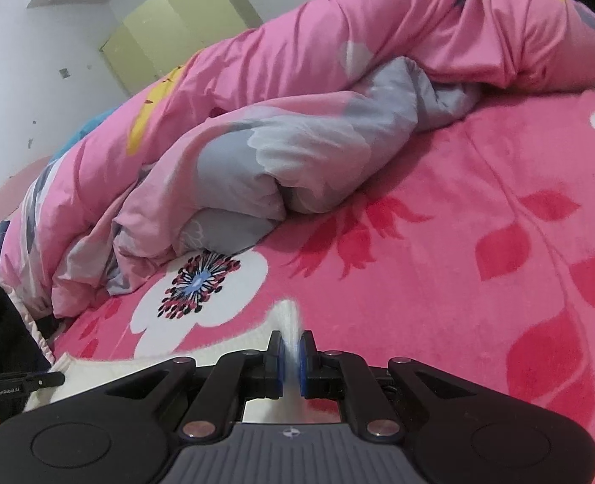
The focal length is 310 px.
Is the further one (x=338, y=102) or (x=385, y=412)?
(x=338, y=102)

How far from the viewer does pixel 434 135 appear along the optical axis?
14.09 inches

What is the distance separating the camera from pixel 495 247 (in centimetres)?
18.8

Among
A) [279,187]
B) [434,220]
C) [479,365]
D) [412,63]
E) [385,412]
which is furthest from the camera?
[412,63]

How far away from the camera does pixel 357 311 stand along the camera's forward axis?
0.699ft

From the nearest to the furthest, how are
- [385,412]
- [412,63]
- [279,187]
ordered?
[385,412], [279,187], [412,63]

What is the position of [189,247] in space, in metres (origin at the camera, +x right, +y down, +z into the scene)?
(-0.154, 0.006, 0.435)

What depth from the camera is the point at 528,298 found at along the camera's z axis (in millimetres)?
146

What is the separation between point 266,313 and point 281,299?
0.02 m

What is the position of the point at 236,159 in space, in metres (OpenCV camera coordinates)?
(-0.054, -0.074, 0.274)

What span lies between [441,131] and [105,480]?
1.415ft

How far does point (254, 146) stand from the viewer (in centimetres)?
26.6

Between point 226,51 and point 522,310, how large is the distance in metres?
0.46

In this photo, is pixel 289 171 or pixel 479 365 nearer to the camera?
pixel 479 365

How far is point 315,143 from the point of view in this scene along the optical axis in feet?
0.87

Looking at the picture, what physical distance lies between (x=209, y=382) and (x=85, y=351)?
0.48 m

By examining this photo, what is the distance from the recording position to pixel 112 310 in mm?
474

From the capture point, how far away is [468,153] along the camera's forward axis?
291 mm

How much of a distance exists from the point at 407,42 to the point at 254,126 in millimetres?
260

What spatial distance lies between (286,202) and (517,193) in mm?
232

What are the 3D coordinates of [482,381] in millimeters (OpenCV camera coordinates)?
(93, 67, 126)

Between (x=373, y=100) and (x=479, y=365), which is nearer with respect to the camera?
(x=479, y=365)

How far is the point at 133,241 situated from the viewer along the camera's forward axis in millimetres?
433
